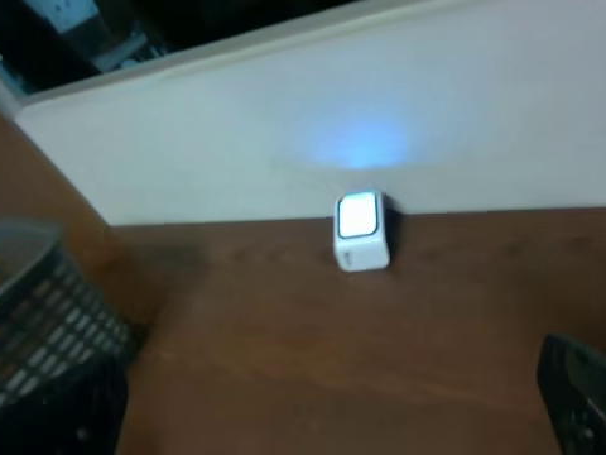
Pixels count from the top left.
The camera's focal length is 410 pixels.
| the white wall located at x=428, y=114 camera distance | 60.6 cm |
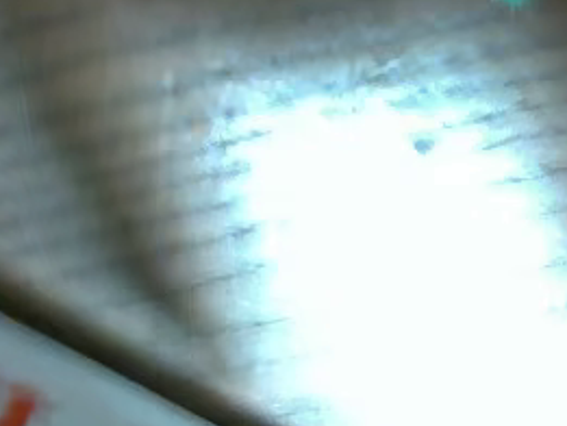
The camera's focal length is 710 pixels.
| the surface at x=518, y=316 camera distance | 10.4 cm |
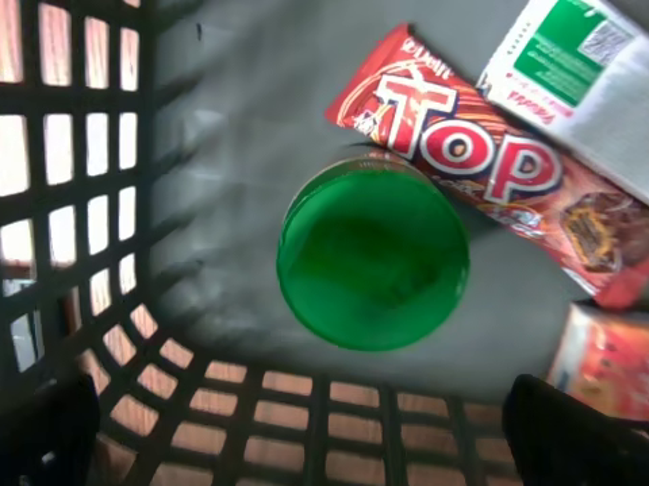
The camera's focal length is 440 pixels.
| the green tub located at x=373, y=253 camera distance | 14.7 cm |
